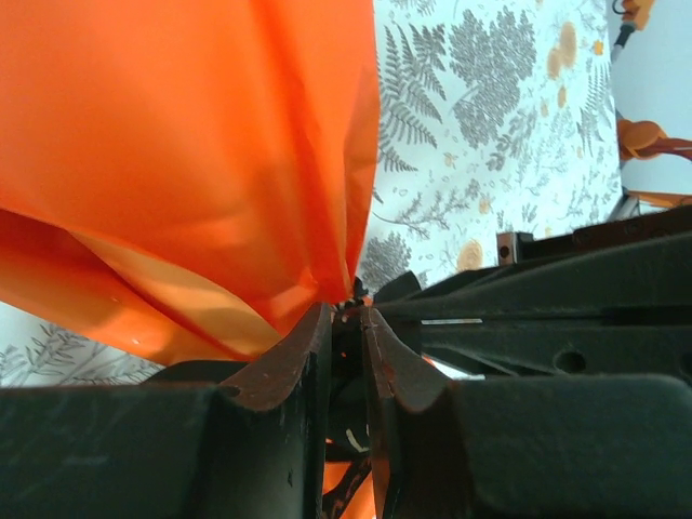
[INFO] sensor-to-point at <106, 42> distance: 14 cm.
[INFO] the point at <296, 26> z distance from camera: 17 cm.
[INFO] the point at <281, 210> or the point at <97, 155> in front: The point at <97, 155>.
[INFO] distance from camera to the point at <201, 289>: 17 cm.
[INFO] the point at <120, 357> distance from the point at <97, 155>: 9 cm.
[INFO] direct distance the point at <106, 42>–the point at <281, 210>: 9 cm.
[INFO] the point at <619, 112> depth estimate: 63 cm.
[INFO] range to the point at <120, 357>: 19 cm.
